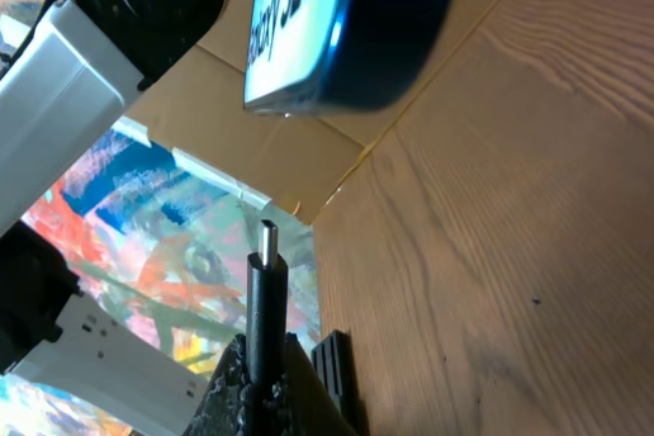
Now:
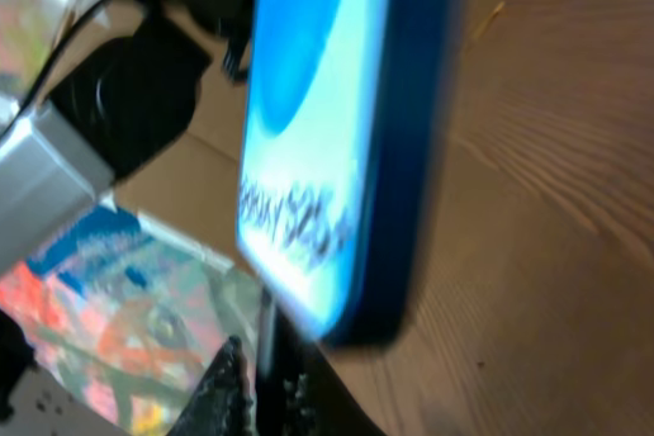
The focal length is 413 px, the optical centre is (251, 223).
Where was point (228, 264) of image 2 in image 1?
[264, 199]
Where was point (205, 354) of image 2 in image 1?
[241, 289]
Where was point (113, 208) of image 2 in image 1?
[147, 143]
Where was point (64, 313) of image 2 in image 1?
[104, 249]
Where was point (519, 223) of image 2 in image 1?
[594, 150]
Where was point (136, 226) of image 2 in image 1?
[171, 162]
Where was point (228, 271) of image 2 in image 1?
[264, 207]
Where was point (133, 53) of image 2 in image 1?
moved
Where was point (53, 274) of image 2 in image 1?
[92, 210]
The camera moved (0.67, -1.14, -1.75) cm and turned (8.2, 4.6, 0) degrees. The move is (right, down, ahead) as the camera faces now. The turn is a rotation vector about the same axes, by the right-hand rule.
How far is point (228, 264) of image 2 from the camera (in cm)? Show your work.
In image 1: (264, 199)
Lens distortion: small
Without the rotation = (264, 199) rotated by (-8.2, -4.6, 0) degrees = (231, 258)
Disparity in y = 258 - 264 = -6 px, too small to triangulate
Depth ≈ 90.2 cm
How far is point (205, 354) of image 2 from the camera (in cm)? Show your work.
In image 1: (241, 289)
Lens distortion: small
Without the rotation = (241, 289) rotated by (-8.2, -4.6, 0) degrees = (207, 352)
Disparity in x = 207 - 205 = 2 px, too small to triangulate
Depth ≈ 102.5 cm
